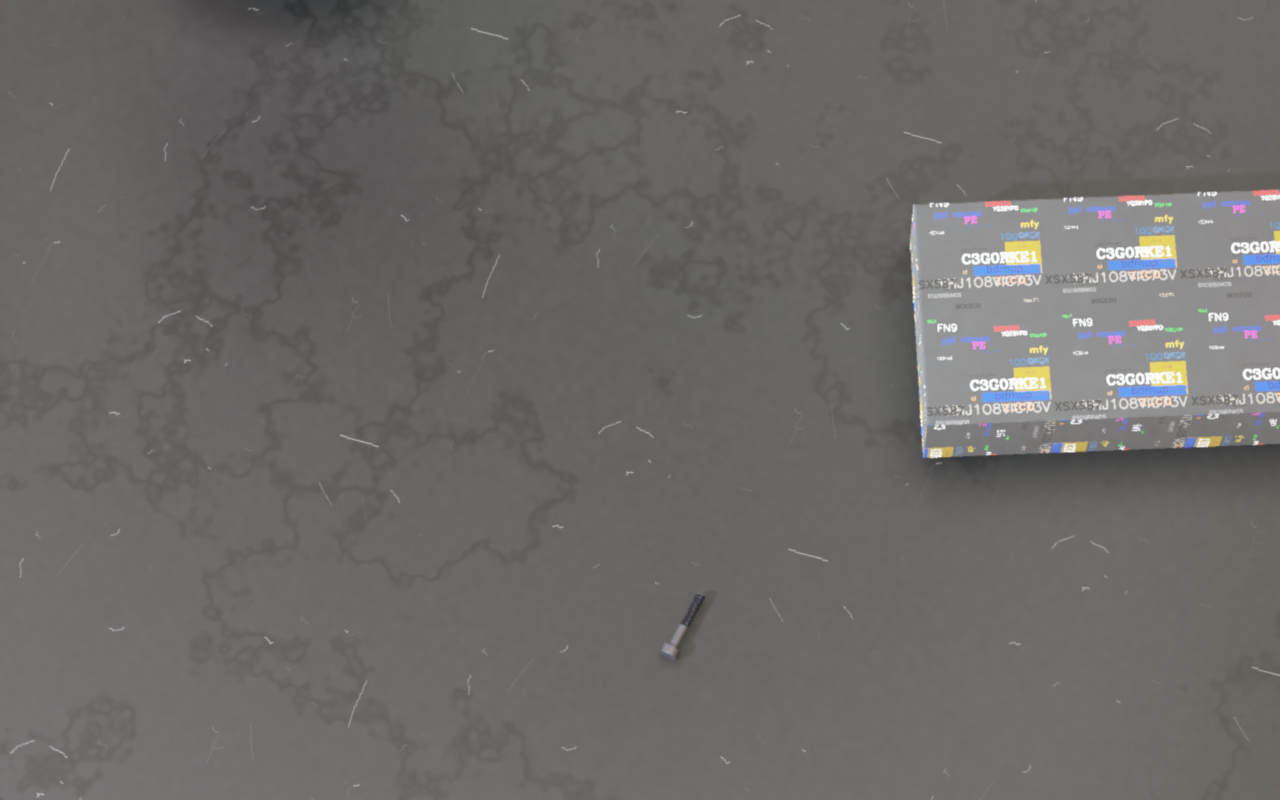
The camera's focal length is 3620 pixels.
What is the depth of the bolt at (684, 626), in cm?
142.8
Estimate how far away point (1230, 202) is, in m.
1.382
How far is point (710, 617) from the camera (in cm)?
137.4
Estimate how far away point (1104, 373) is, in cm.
136.1
